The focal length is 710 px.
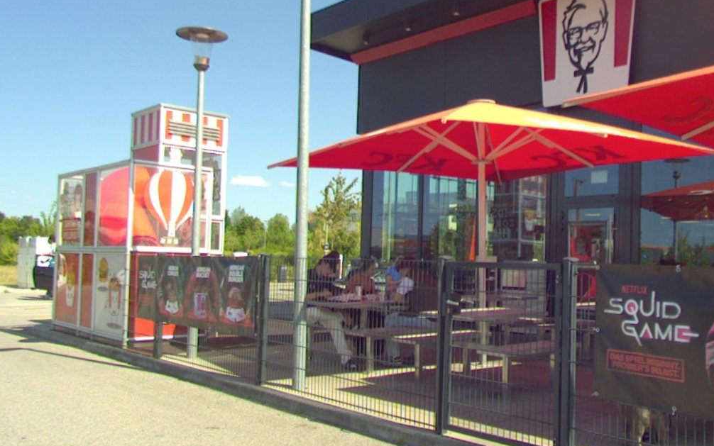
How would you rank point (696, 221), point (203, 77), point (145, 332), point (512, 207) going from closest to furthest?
point (203, 77) → point (145, 332) → point (696, 221) → point (512, 207)

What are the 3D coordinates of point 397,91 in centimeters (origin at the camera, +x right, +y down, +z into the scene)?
(91, -285, 1569)

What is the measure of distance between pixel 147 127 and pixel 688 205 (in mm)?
11251

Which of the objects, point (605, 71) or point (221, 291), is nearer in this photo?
point (221, 291)

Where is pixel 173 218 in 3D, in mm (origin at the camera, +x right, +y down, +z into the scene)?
(-2598, -59, 10316)

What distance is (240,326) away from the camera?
731 cm

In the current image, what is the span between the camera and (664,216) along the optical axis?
51.1 feet

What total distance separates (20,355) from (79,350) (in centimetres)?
74

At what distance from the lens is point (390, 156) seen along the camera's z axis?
9.66m

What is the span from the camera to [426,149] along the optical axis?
31.2ft

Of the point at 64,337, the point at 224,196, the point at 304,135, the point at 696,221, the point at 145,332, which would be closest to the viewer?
the point at 304,135

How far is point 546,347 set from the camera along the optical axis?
10098 millimetres

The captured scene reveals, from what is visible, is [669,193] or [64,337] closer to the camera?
[64,337]

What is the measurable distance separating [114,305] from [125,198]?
4.94ft

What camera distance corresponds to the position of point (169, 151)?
532 inches

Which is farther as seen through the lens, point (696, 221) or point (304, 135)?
point (696, 221)

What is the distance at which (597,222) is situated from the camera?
17846 millimetres

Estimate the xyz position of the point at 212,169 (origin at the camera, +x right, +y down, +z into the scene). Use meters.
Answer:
(-2.62, -0.96, 13.17)

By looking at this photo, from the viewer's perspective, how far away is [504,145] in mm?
8190

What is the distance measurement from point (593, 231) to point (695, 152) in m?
10.3

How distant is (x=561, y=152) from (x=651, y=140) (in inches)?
54.5

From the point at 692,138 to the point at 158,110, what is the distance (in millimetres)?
8487

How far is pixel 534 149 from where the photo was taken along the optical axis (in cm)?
949
